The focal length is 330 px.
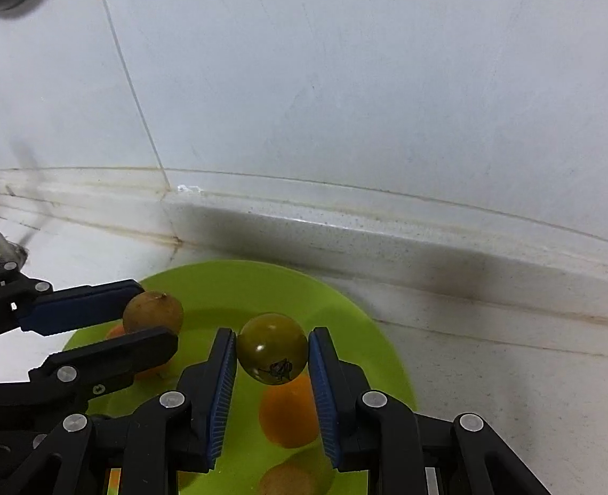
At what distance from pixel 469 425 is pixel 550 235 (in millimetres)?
148

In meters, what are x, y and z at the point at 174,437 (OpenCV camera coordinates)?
(-0.030, 0.046, 0.065)

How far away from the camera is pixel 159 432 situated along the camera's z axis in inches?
2.42

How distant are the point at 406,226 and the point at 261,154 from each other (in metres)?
0.094

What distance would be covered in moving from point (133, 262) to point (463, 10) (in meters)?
0.275

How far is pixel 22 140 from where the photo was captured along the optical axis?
24.2 cm

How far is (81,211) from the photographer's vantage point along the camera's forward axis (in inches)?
10.74

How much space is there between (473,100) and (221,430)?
0.161 m

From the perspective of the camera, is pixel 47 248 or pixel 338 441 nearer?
pixel 338 441

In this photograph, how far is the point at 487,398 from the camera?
15.3cm

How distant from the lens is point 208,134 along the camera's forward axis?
0.186 m

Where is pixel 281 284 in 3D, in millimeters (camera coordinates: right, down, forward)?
(-13, 22, 195)

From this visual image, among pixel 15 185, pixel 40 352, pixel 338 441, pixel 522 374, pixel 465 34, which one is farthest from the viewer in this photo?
pixel 15 185

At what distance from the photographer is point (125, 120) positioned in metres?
0.193

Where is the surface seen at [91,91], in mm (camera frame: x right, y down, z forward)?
(-147, -112, 178)

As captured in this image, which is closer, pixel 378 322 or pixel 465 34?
pixel 465 34

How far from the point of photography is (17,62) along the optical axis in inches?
6.49

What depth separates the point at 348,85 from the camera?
14.1 cm

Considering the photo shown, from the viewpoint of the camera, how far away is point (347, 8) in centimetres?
11.3

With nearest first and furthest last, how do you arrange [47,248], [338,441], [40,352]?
[338,441], [40,352], [47,248]

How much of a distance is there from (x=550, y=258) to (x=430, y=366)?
99 mm

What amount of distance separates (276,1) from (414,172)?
110 mm

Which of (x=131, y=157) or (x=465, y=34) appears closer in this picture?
(x=465, y=34)
